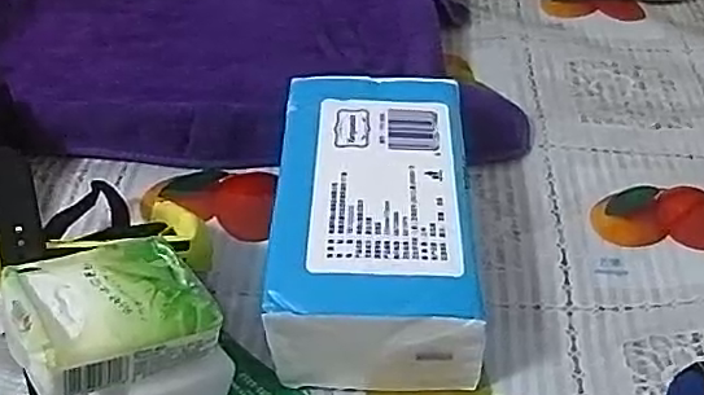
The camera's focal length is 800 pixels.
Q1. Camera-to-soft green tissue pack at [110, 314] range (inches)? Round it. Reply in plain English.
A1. The camera is 11 in from the soft green tissue pack at [110, 314].

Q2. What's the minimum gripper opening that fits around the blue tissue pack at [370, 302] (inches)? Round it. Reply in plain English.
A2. I'd estimate 3 in.

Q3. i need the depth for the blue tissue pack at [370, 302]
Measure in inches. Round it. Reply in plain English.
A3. I'd estimate 12 in.

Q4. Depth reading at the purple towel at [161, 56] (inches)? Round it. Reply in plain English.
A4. That's 22 in.

